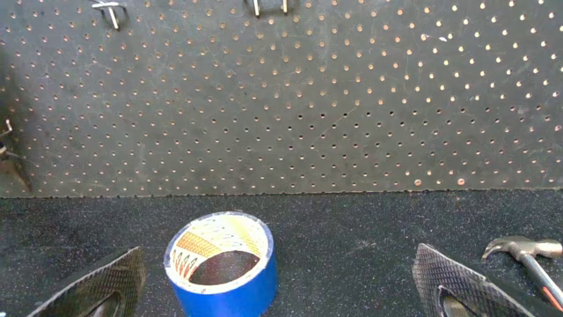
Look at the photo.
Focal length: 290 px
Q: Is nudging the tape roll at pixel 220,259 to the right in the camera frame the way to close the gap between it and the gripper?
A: Yes.
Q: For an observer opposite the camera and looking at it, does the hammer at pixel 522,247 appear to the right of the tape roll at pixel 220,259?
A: No.
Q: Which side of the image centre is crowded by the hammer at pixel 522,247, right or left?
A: Right.
